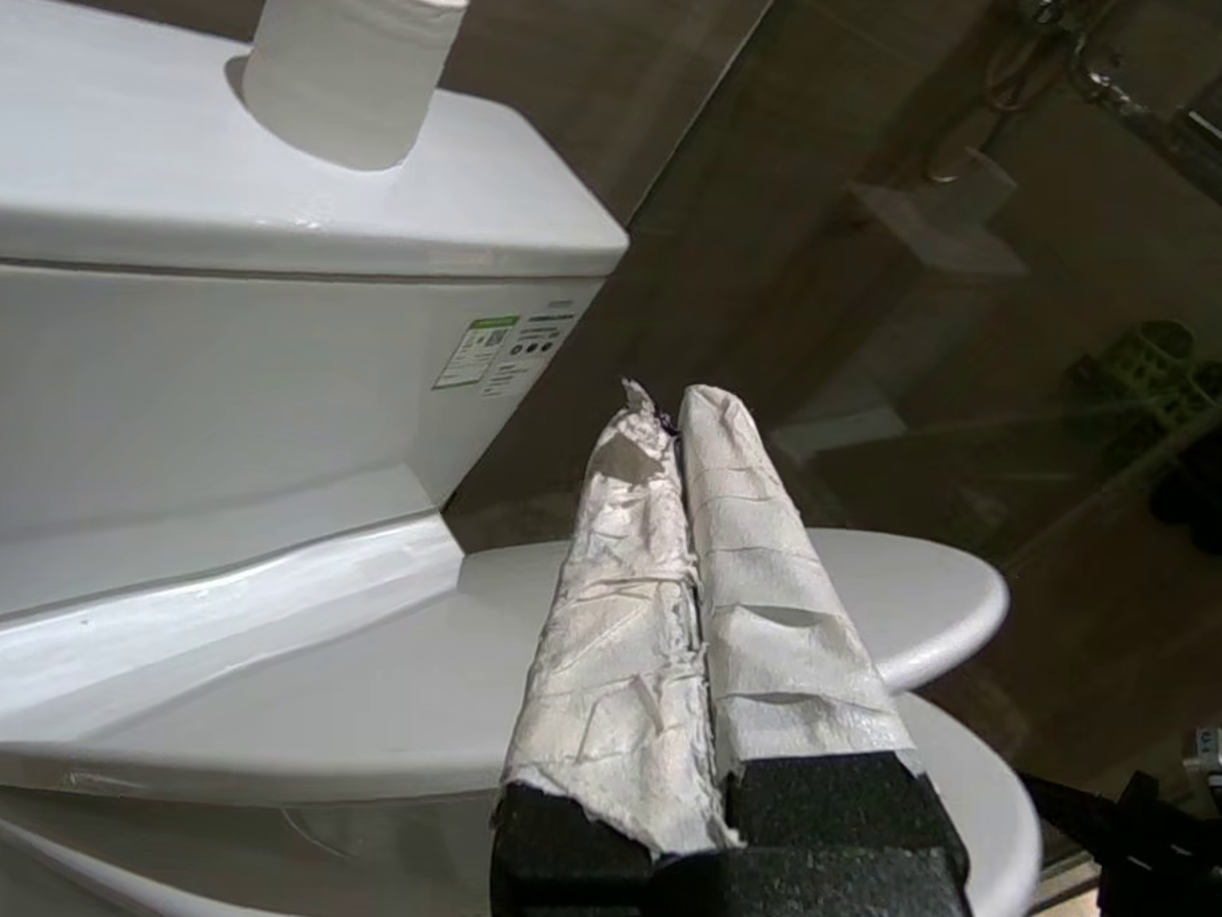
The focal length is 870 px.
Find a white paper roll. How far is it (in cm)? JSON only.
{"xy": [352, 68], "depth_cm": 45.4}
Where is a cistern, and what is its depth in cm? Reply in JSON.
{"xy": [136, 382], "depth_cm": 42.9}
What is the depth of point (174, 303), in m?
0.409
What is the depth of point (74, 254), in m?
0.361
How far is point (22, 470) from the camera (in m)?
0.430
